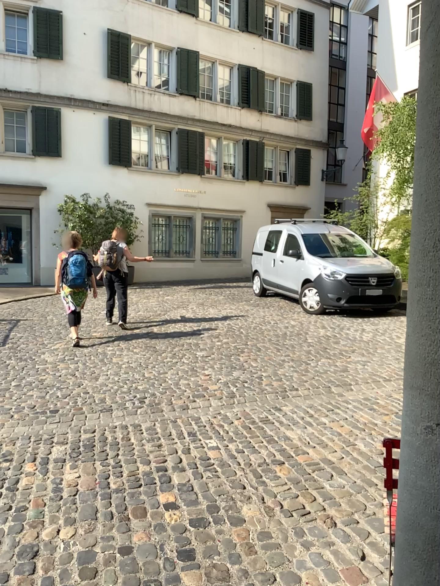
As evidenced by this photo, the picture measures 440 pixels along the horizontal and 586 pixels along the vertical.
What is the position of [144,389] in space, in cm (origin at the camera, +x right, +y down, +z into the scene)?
(-74, 95, 474)

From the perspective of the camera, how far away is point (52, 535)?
2438 mm

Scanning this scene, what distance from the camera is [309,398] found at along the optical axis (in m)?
4.46

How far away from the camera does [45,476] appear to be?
121 inches

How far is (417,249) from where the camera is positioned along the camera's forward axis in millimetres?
1127

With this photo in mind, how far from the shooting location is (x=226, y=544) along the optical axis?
7.68 feet

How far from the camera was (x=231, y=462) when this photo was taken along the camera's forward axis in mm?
3227

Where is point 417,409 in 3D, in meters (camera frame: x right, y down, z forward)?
(0.46, 0.28, 1.14)

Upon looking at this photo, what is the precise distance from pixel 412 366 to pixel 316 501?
182cm

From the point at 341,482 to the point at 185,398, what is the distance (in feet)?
6.33

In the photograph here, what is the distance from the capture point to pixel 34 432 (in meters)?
3.72

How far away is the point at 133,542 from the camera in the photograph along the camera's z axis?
2369 millimetres

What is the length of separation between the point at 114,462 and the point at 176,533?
3.08 feet

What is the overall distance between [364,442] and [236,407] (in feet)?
3.89

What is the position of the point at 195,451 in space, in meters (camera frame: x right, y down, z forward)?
(-0.18, 1.11, 3.42)

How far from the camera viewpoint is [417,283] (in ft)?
3.72
